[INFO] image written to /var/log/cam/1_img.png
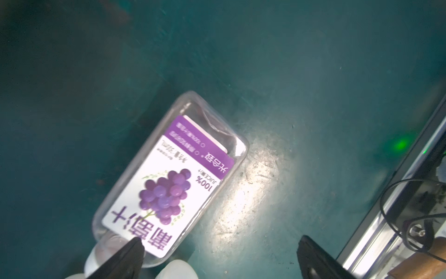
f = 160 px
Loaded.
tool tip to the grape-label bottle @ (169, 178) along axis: 3 cm
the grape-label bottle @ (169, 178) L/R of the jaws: Left
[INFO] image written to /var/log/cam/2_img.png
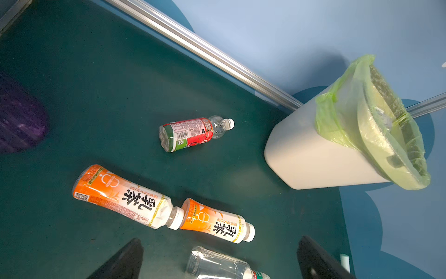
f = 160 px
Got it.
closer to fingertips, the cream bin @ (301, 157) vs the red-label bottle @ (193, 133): The red-label bottle
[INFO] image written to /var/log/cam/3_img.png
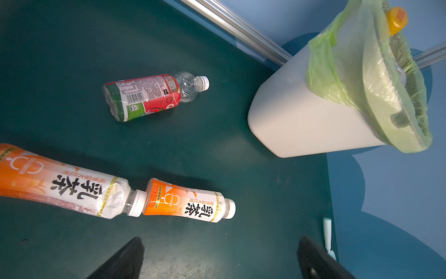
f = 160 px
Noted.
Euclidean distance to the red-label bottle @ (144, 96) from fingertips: 26 cm
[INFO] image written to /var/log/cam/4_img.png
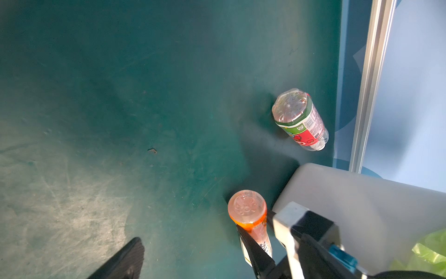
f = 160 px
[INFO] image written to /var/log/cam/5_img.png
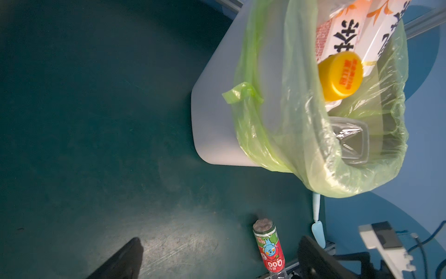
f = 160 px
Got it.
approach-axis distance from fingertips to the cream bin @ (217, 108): 18 cm
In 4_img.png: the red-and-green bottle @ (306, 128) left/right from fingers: Right by 15 cm
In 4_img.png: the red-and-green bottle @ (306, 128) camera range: 26 cm
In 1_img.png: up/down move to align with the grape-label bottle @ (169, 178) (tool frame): Up by 2 cm
